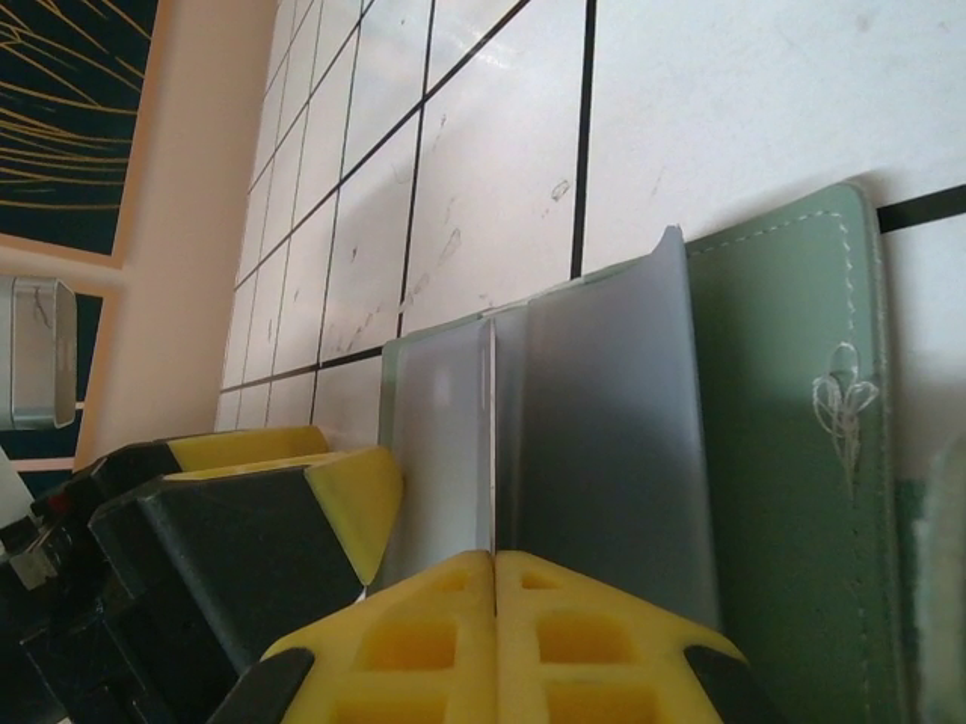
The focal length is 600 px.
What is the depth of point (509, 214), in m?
0.169
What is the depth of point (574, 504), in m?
0.121
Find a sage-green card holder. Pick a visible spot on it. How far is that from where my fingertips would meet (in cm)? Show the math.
Where the fingertips would meet: at (495, 588), depth ≈ 9.3 cm
Sage-green card holder: at (787, 285), depth ≈ 9.0 cm
Ahead = object depth − fingertip depth = 9.0 − 9.3 = -0.3 cm
Right of the fingertips ≈ 4.4 cm
Down from the fingertips ≈ -4.7 cm
Straight-line distance = √(ahead² + right² + down²) = √((-0.3)² + 4.4² + (-4.7)²) = 6.4 cm
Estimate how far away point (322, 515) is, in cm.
14.6
